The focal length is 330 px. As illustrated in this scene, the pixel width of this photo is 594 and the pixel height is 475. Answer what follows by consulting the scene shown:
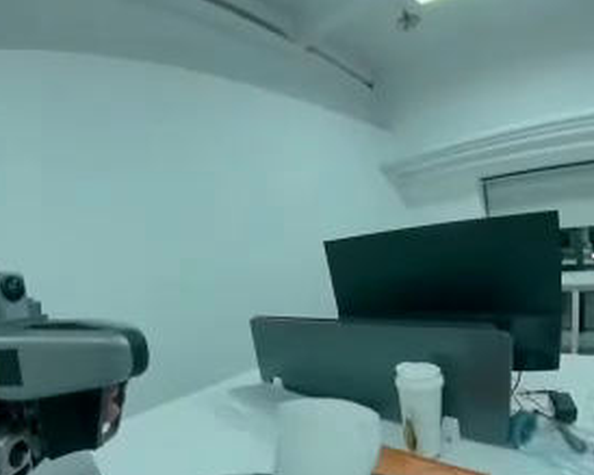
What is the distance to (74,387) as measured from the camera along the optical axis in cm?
13.7

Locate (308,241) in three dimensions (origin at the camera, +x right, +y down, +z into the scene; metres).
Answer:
(0.094, 0.032, 2.614)

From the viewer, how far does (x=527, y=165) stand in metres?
3.069

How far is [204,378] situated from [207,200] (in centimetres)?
109.6

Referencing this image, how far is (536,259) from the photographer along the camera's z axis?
0.610 meters

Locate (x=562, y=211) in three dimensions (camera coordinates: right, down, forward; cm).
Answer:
(281.4, -40.9, 292.7)

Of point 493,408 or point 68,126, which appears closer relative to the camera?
point 493,408

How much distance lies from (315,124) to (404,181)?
1.484 m

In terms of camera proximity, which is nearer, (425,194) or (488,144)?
(488,144)

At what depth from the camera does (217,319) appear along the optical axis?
76.17 inches

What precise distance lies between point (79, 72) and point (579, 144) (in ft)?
13.135

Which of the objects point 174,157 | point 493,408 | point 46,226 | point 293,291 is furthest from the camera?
point 293,291

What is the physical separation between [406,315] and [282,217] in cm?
172.5

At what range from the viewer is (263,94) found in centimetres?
264.1

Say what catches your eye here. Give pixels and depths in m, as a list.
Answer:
- box [430,471]: 0.403 m

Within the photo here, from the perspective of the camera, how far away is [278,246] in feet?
7.857

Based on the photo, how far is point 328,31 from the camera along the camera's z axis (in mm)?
2988

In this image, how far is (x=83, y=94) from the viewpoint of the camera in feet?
5.522
